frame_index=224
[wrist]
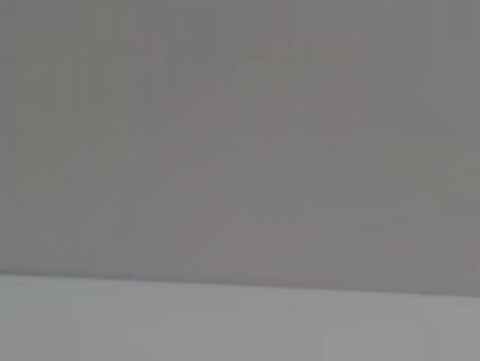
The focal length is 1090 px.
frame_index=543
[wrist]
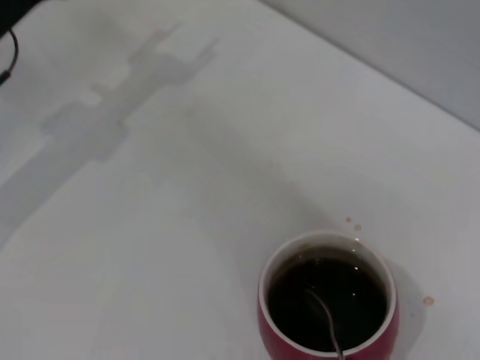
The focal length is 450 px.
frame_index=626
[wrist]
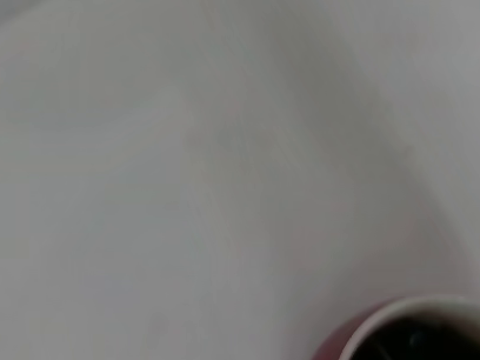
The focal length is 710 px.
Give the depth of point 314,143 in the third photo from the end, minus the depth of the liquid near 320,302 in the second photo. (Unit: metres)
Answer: 0.130 m.
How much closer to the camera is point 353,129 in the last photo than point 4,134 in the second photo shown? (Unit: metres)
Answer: 0.145 m.
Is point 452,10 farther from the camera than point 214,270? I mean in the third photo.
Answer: Yep.
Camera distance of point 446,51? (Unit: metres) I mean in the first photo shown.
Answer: Roughly 0.431 m.
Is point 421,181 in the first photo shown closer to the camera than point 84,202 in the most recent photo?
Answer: Nope.
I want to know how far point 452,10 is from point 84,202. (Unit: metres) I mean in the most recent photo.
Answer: Roughly 0.219 m.
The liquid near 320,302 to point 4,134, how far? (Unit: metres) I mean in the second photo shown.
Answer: Roughly 0.388 m.
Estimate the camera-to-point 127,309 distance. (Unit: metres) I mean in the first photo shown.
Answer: Roughly 0.454 m.
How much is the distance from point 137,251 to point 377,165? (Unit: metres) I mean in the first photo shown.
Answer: Roughly 0.113 m.
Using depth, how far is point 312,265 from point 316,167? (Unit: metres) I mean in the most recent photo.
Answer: Roughly 0.049 m.
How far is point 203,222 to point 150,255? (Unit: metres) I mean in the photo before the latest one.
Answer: Roughly 0.053 m.
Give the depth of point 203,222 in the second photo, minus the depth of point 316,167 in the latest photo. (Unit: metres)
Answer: 0.054 m.
